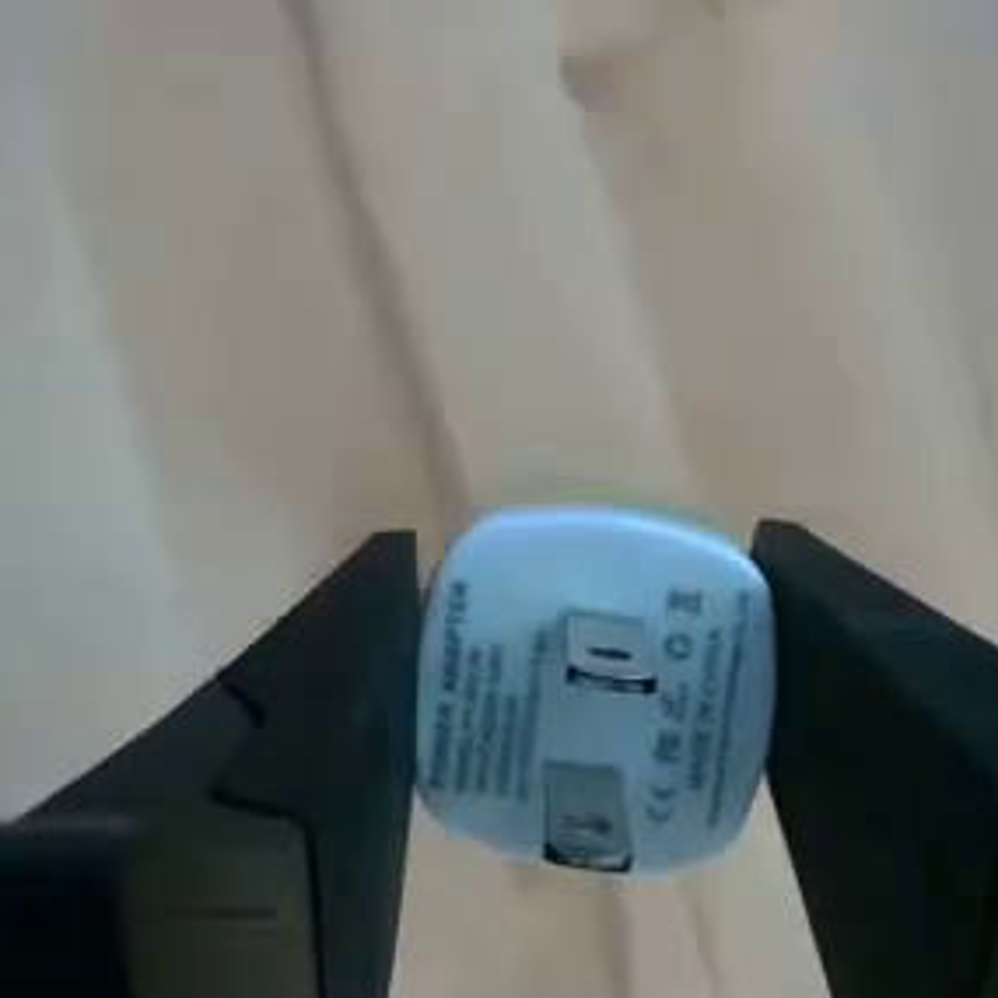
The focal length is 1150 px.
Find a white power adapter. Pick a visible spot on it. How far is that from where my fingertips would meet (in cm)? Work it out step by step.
Where the fingertips would meet: at (606, 590), depth ≈ 10.9 cm
White power adapter: at (590, 695), depth ≈ 9.2 cm
Ahead = object depth − fingertip depth = 9.2 − 10.9 = -1.7 cm
Right of the fingertips ≈ -0.3 cm
Down from the fingertips ≈ 0.6 cm
Distance = √(ahead² + right² + down²) = √((-1.7)² + (-0.3)² + 0.6²) = 1.8 cm
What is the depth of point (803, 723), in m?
0.088
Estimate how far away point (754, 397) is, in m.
0.184
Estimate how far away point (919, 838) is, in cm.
7.1
